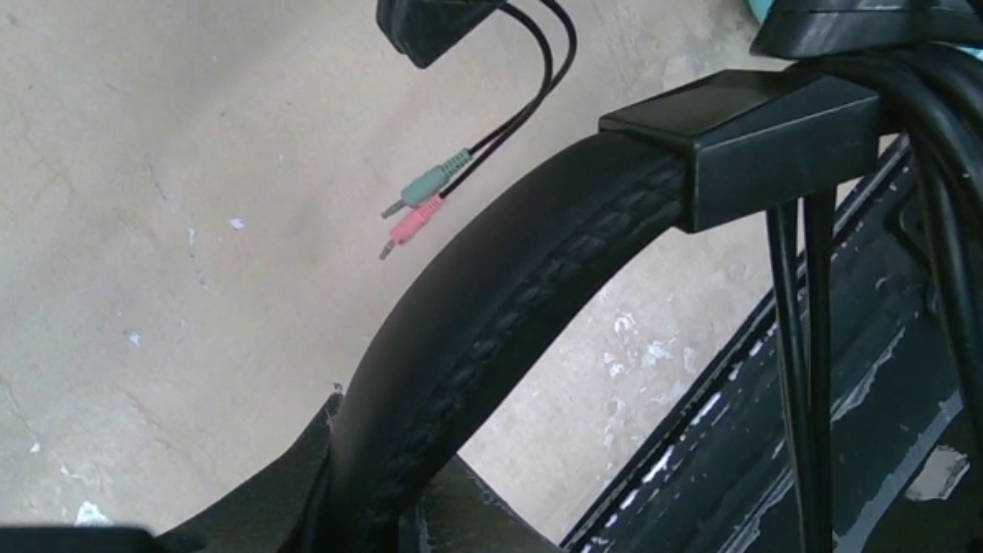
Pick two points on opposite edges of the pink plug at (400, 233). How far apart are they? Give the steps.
Physical size ≈ 4.4 cm
Edge pixels: (378, 256), (439, 195)
Size in the image = √((439 − 378)² + (256 − 195)²) = 86 px
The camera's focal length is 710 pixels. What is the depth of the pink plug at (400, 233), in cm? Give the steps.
Depth = focal length × physical size ÷ size in the image = 710 × 4.4 ÷ 86 = 36.3 cm
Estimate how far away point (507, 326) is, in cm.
7.8
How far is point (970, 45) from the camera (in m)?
0.085
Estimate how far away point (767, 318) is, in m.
0.400
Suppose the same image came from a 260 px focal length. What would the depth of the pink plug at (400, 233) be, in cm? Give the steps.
Depth = focal length × physical size ÷ size in the image = 260 × 4.4 ÷ 86 = 13.3 cm
